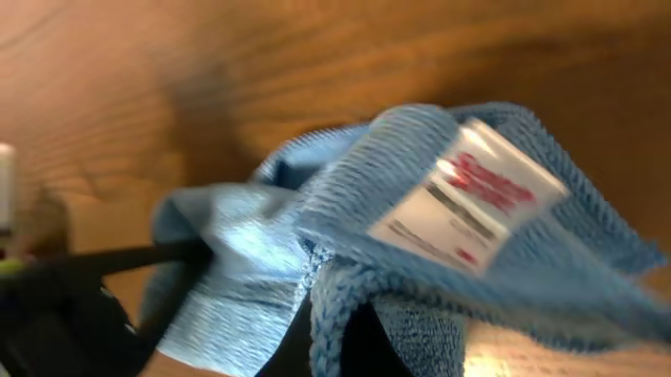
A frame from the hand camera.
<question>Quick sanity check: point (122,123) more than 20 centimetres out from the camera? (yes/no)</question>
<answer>Yes</answer>
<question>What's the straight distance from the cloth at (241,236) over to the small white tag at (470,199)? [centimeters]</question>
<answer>Approximately 12.8 centimetres</answer>
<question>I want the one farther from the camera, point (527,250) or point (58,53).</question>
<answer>Point (58,53)</answer>
